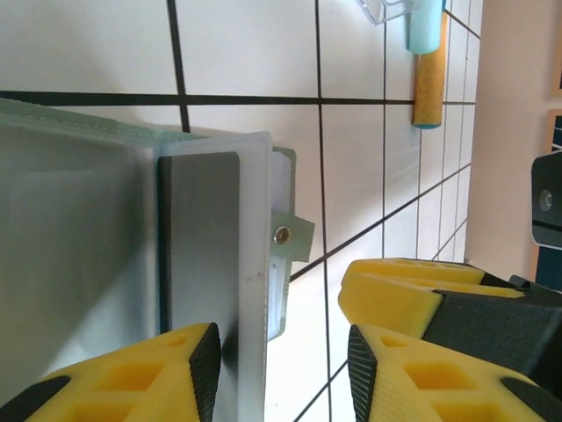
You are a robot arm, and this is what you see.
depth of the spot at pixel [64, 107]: 0.102 meters
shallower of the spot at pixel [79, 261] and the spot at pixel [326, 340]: the spot at pixel [79, 261]
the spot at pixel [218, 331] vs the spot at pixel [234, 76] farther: the spot at pixel [234, 76]
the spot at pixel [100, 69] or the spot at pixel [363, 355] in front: the spot at pixel [363, 355]
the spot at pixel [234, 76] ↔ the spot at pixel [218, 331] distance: 0.110 meters
